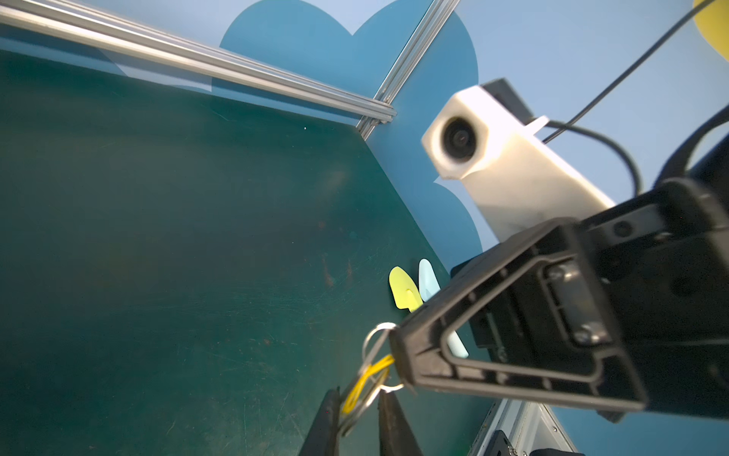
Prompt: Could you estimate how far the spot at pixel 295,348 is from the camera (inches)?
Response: 12.8

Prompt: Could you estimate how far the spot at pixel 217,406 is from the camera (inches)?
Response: 10.0

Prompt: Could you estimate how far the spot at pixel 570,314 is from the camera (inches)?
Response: 3.6

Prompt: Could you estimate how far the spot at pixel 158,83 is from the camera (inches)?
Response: 15.9

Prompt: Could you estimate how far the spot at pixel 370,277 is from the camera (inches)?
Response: 18.1

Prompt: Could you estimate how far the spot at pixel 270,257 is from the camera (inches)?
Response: 14.4

